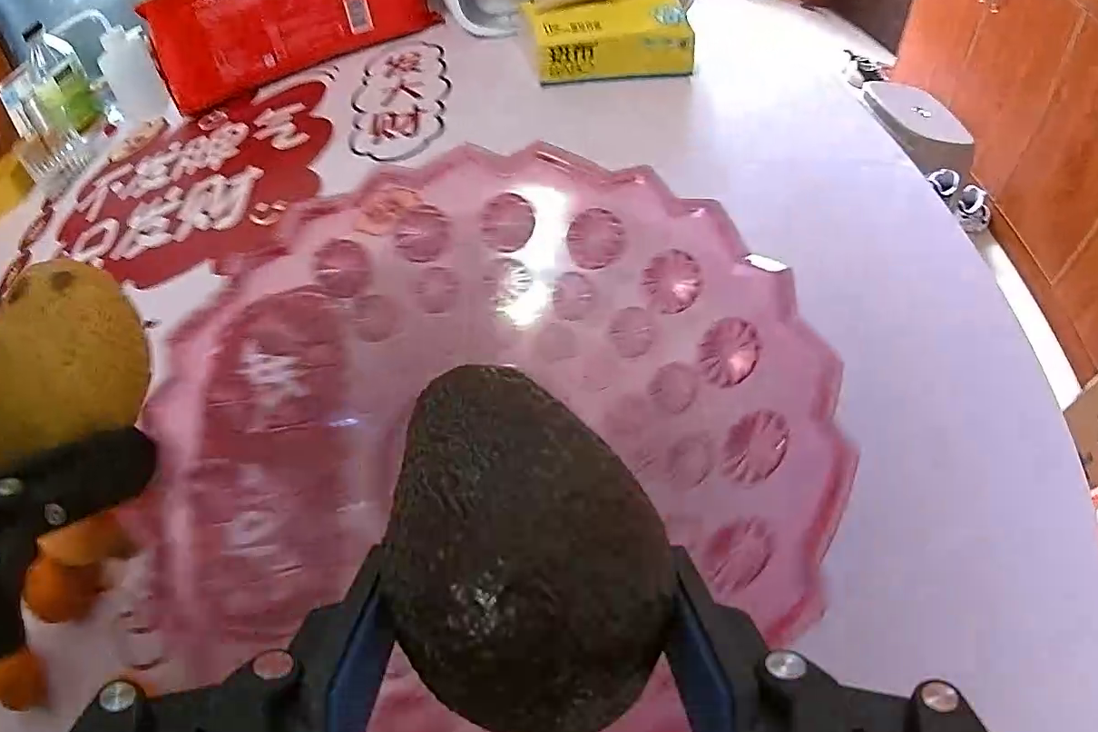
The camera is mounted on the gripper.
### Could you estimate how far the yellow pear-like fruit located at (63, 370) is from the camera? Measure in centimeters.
~9.5 cm.

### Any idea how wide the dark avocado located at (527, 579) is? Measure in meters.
~0.054 m.

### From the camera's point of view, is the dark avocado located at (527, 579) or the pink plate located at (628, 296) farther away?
The pink plate.

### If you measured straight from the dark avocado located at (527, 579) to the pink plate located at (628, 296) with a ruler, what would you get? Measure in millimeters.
~188 mm.

